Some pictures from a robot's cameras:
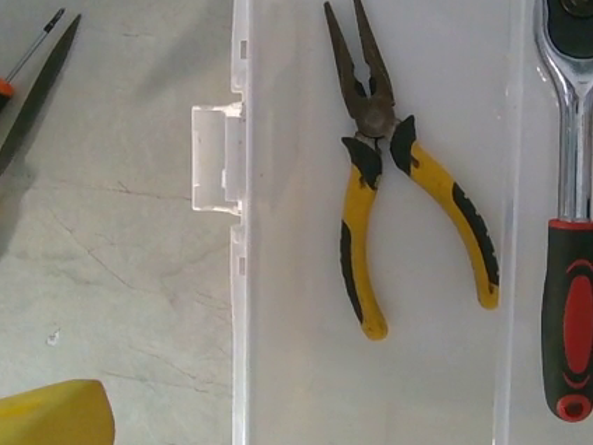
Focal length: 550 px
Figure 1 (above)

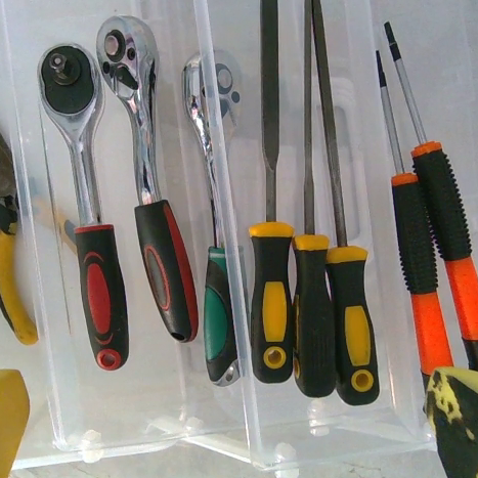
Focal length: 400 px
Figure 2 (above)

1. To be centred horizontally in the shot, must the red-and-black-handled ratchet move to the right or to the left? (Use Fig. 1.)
left
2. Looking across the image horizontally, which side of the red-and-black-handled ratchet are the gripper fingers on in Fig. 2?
right
